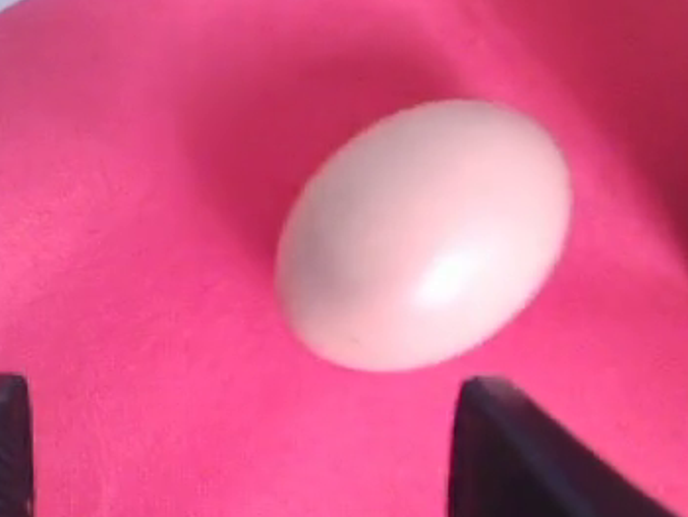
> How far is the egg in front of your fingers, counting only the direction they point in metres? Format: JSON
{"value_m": 0.050}
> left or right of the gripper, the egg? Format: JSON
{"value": "right"}
